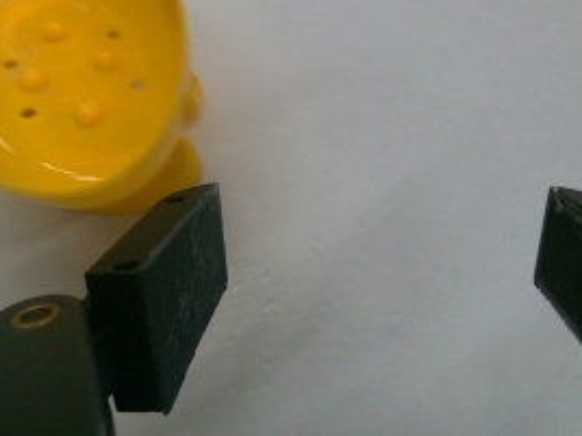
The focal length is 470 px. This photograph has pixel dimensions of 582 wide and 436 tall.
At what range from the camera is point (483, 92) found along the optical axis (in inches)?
7.66

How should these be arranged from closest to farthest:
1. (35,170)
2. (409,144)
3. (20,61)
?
(35,170)
(20,61)
(409,144)

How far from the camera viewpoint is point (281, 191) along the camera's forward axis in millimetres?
172

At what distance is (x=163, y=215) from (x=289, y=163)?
0.086 metres

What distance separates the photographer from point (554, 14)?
21.9cm

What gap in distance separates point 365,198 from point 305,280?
38mm

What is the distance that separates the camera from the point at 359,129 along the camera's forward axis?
184 mm

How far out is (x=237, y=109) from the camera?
187mm

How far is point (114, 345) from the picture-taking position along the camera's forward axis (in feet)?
0.261

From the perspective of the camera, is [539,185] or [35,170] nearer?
[35,170]

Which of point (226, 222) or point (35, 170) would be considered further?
point (226, 222)

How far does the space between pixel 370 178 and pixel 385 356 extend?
0.065 meters

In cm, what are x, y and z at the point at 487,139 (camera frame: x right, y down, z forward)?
(8.0, -3.2, 18.3)

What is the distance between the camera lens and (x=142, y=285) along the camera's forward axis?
7.7 centimetres

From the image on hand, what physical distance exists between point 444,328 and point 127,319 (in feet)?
0.350

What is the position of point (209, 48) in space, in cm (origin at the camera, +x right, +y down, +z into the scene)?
(-3.2, -6.9, 19.9)

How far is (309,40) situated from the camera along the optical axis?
204 mm

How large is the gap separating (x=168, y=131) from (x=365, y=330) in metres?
0.084

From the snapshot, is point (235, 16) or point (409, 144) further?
point (235, 16)

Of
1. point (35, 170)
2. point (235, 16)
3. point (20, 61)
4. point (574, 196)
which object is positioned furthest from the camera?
point (235, 16)

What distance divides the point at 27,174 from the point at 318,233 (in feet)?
0.281

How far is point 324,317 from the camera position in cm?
15.1

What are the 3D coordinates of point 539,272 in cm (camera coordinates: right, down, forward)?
(5.9, 1.3, 10.5)
